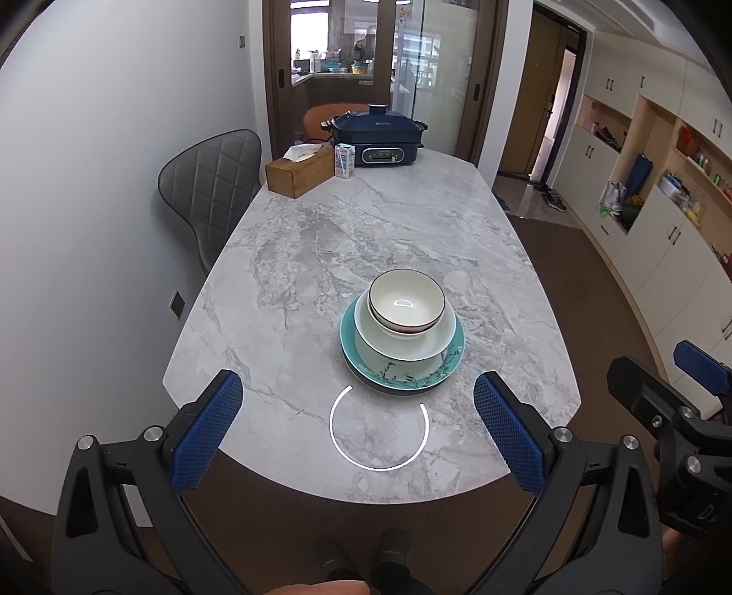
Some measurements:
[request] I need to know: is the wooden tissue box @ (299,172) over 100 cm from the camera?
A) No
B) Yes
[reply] A)
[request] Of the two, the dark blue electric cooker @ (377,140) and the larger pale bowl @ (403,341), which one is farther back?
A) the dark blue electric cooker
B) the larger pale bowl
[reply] A)
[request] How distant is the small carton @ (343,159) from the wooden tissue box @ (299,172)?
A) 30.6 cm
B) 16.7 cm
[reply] B)
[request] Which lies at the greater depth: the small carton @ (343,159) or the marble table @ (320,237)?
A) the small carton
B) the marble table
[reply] A)
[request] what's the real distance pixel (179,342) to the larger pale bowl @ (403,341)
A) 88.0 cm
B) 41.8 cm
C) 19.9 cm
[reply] B)
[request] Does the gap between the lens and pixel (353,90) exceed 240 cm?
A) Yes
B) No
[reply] B)
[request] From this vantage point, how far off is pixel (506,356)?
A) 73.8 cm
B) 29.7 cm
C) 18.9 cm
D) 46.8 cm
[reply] D)
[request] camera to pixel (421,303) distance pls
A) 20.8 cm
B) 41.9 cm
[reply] B)
